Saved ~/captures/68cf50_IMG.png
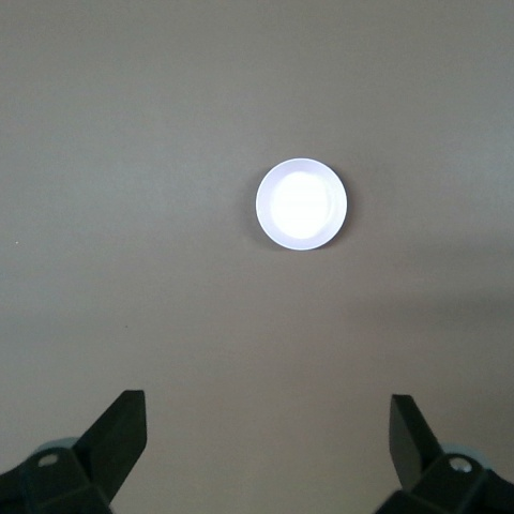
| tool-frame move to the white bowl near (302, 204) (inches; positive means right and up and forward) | [0.8, 4.2, 16.9] |
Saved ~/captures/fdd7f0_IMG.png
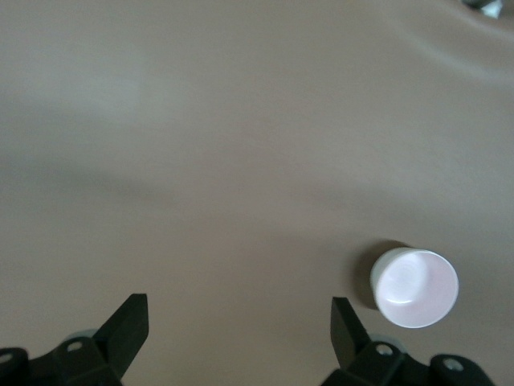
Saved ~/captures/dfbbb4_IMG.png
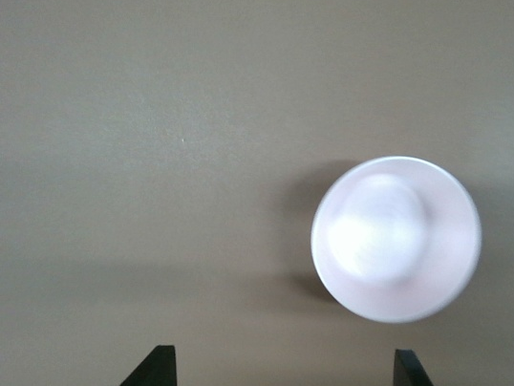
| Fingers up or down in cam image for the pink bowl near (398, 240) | up |
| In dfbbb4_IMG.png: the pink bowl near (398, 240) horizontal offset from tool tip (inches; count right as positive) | 3.3 |
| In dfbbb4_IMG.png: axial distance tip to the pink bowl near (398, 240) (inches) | 5.6 |
